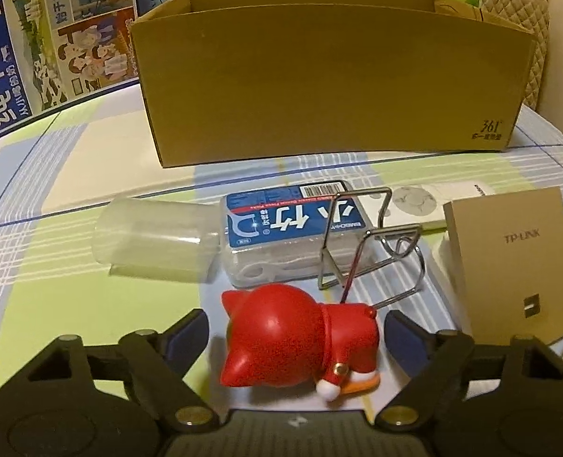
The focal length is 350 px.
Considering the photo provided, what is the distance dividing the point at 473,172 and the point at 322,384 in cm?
23.5

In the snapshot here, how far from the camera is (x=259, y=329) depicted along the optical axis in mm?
130

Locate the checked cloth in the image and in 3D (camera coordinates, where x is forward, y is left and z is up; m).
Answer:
[47, 194], at (0.272, 0.217, 0.031)

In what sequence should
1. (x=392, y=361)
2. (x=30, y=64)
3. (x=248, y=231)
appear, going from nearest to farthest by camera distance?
(x=392, y=361) < (x=248, y=231) < (x=30, y=64)

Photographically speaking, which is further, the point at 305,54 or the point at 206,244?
the point at 305,54

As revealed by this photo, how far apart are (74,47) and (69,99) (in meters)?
0.077

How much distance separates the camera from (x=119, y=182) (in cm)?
27.6

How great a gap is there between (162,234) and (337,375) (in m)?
0.122

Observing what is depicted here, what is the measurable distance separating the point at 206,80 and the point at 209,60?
16 mm

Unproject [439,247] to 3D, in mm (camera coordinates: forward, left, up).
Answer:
(190, -92, -11)

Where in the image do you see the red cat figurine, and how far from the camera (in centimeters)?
[294, 340], 13.0 centimeters

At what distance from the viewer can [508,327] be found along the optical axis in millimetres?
143

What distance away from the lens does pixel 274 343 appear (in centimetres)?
12.8

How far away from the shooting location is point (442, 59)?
8.98 inches

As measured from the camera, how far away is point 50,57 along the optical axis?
35.2 centimetres

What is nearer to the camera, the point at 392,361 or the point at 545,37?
the point at 392,361

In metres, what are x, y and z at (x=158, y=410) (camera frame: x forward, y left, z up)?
(0.061, 0.025, -0.037)

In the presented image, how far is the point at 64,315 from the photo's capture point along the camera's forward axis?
0.181 metres

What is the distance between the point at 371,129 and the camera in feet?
0.901
